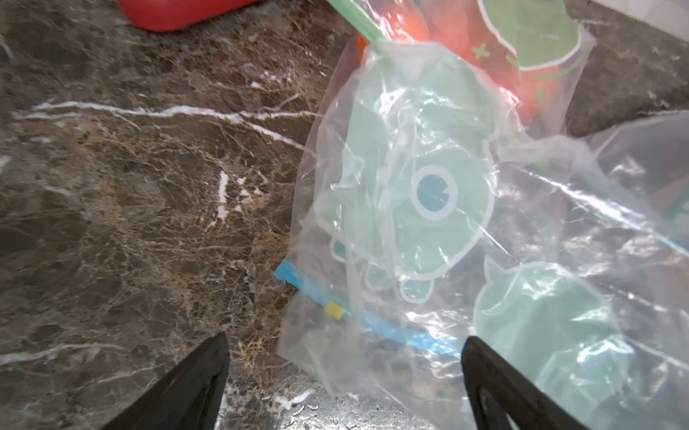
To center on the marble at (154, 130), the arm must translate left.
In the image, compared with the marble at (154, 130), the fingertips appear lower.
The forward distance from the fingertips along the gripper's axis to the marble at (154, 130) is 14.5 centimeters.
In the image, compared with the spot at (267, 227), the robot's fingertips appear lower.
